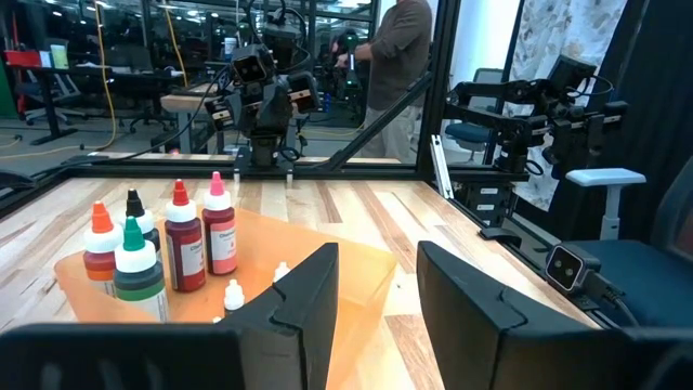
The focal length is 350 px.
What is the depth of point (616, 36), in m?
1.890
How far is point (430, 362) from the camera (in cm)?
31.9
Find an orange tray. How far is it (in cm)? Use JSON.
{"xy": [275, 242], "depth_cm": 41.6}
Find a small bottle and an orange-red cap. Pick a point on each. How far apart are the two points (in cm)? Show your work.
Small bottle: at (218, 212), depth ≈ 38.6 cm
Orange-red cap: at (102, 225), depth ≈ 29.2 cm
Difference across the image ≈ 6.4 cm
Depth difference = 38.6 - 29.2 = 9.4 cm
Total distance = √(difference across the image² + depth difference²) = √(6.4² + 9.4²) = 11.4 cm
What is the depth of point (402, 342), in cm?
34.0
